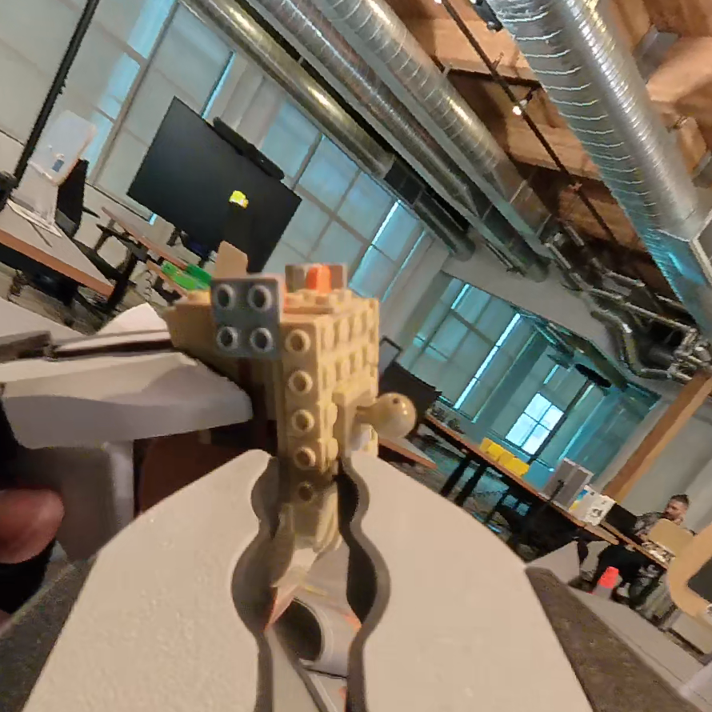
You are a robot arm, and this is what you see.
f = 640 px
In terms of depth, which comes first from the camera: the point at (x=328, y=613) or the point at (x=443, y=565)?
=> the point at (x=443, y=565)
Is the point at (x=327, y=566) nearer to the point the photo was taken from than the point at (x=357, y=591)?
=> no
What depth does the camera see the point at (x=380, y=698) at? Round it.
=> 7 centimetres
